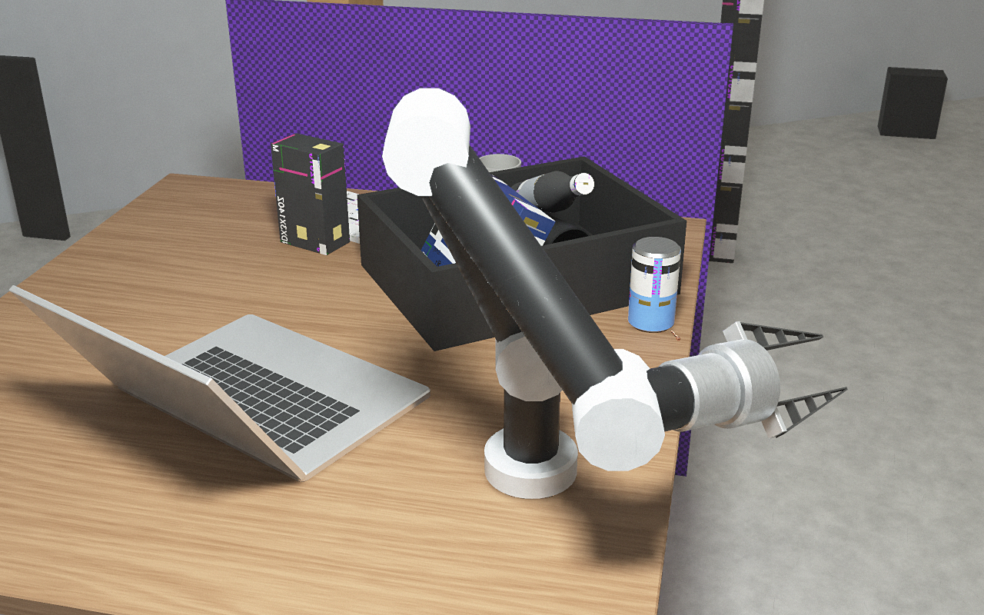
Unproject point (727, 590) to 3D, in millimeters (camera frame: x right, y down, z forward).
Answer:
(479, 576, 2207)

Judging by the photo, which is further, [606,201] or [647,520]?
[606,201]

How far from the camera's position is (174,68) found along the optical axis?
3.837 meters

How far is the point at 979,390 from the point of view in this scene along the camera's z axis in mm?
2878

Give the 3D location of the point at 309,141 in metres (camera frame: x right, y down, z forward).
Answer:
(-0.290, -0.265, 1.725)

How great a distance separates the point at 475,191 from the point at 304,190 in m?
0.762

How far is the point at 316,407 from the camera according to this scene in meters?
1.331

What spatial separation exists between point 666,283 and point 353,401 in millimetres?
460

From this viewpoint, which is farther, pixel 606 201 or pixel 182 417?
pixel 606 201

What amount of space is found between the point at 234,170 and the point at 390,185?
1880 millimetres

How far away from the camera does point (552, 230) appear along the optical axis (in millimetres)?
1648

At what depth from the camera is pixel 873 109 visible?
501.2 cm

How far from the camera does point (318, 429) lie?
1290 mm

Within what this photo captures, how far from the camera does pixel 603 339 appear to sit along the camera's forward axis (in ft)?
3.296

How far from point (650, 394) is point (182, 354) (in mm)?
725

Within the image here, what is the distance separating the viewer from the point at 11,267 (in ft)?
11.614

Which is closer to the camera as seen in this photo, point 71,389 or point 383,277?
point 71,389
